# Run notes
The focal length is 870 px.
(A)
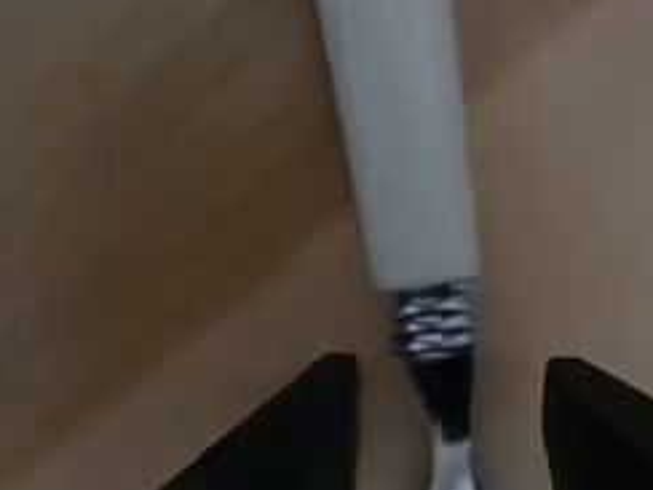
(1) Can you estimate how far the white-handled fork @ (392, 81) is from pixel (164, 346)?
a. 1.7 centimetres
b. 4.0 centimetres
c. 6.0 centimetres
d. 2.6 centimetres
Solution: b
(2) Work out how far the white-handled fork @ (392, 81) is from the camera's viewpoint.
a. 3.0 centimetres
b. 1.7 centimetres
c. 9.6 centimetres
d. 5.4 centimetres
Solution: c
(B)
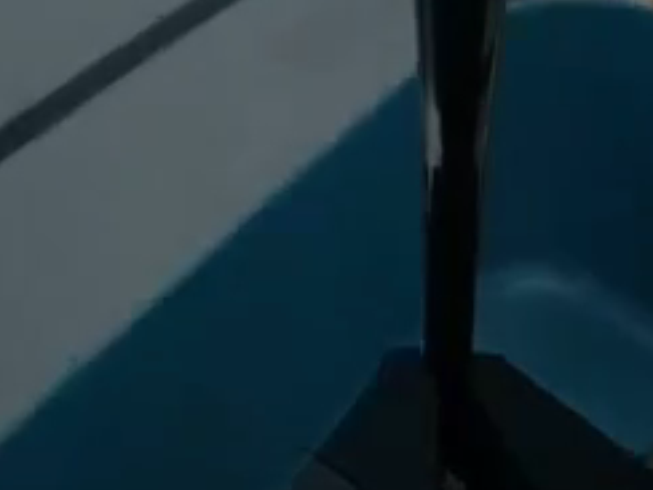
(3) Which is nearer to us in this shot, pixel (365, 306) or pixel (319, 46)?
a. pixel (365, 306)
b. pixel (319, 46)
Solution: a
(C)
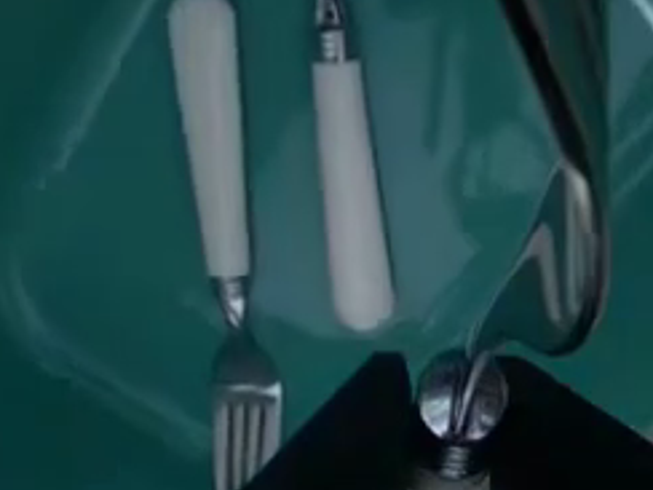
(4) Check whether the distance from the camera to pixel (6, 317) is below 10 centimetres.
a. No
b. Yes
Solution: a
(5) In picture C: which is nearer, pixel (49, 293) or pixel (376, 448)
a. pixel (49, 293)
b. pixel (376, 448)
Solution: b
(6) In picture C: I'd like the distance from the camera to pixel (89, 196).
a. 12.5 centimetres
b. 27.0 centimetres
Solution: b
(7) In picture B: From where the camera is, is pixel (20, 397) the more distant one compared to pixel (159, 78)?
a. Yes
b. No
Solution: b
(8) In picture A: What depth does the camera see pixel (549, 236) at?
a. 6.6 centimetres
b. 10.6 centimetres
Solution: b
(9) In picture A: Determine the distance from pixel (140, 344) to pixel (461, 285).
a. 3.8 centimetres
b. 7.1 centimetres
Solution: a
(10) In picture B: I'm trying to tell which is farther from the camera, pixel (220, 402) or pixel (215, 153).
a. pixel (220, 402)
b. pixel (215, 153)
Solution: b
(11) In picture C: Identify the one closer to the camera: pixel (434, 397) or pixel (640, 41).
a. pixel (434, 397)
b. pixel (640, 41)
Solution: a
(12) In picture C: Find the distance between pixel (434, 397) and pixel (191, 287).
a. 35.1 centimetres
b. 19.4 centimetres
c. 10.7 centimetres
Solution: b
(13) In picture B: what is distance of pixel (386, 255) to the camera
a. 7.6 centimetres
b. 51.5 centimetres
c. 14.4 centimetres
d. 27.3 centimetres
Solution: d
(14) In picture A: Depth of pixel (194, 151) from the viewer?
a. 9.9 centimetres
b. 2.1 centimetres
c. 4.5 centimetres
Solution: a
